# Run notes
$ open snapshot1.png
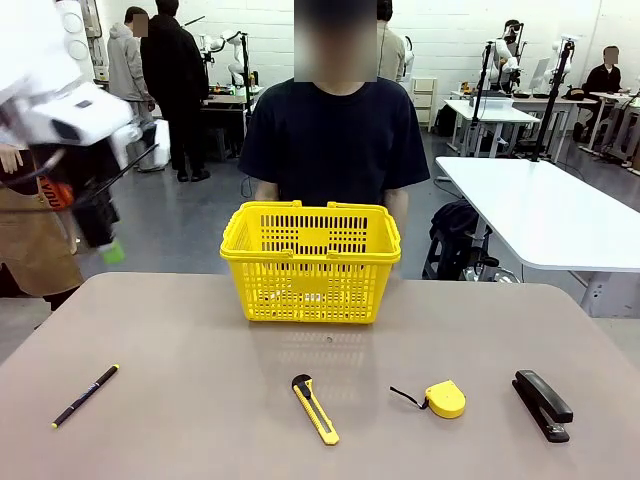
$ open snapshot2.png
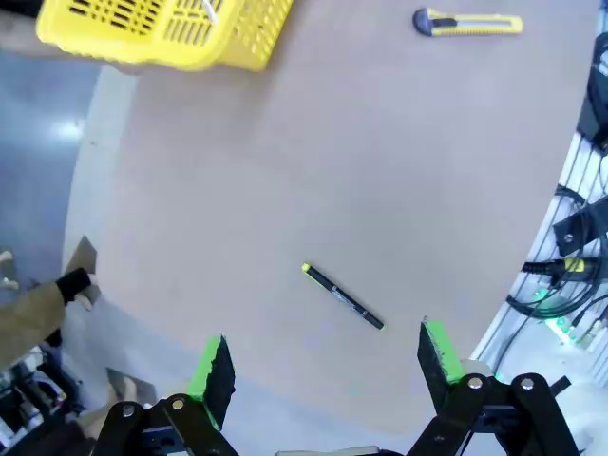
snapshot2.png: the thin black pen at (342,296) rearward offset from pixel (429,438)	361 mm
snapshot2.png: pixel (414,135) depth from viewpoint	382 mm
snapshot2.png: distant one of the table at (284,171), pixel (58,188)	pixel (58,188)
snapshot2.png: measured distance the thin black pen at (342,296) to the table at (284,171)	174 mm
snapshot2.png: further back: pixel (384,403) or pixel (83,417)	pixel (83,417)
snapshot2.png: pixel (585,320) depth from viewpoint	456 mm
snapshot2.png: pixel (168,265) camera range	488 mm
